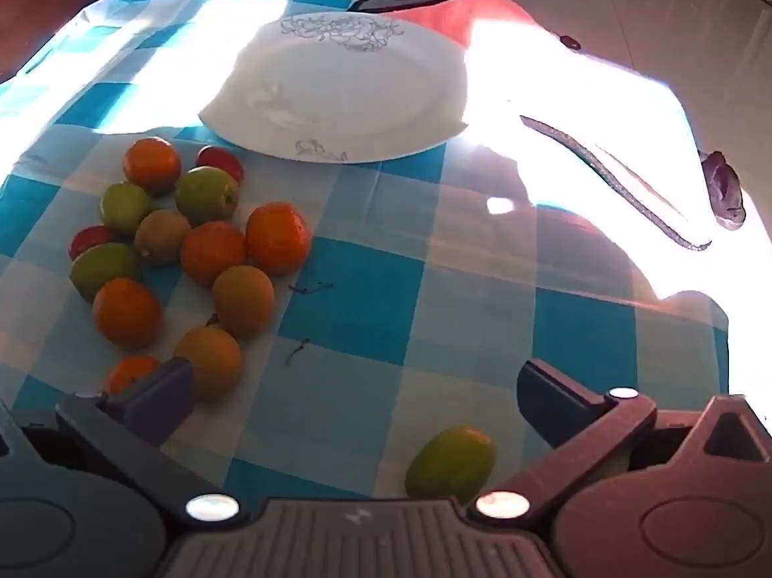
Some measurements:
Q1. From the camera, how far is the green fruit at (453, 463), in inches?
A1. About 5.8 in.

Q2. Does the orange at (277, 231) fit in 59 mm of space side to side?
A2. Yep.

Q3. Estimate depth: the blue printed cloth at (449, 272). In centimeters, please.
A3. About 23.6 cm from the camera.

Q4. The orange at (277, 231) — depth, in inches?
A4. The camera is 8.5 in from the orange at (277, 231).

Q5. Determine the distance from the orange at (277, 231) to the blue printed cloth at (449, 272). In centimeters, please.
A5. Best guess: 8.5 cm.

